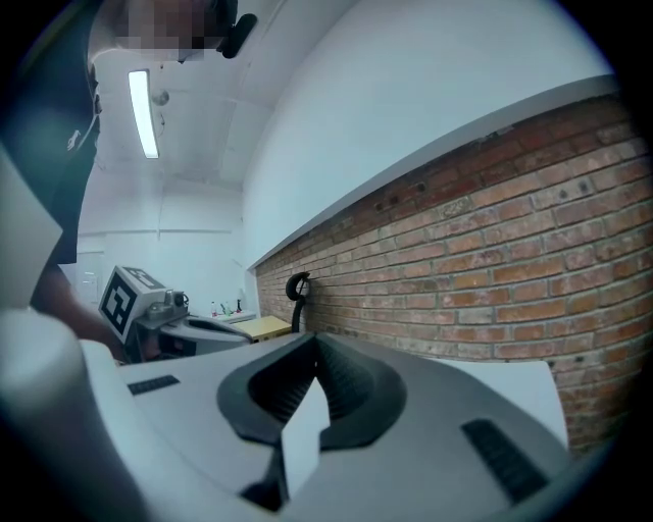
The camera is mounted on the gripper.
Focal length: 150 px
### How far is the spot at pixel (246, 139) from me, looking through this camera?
165.0 centimeters

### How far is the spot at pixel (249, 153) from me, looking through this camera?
189.9 centimeters

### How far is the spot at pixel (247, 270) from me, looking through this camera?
221.3 centimeters

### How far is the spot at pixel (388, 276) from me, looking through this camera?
59.1 centimeters

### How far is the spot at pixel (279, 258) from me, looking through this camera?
148.5 centimeters

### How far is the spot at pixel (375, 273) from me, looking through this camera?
63.8 centimeters

